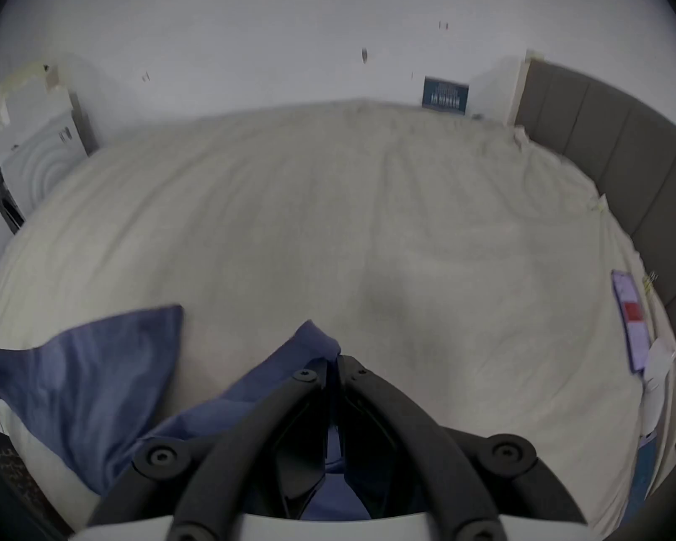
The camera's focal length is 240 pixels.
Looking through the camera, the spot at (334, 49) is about 588 mm away.
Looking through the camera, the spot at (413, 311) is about 222 mm away.
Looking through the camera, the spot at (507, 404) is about 160 mm away.
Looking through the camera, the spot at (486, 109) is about 675 mm away.
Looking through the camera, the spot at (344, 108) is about 621 mm away.
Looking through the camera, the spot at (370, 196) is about 325 mm away.
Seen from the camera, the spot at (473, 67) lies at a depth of 561 mm.
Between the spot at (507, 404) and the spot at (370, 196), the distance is 303 mm.
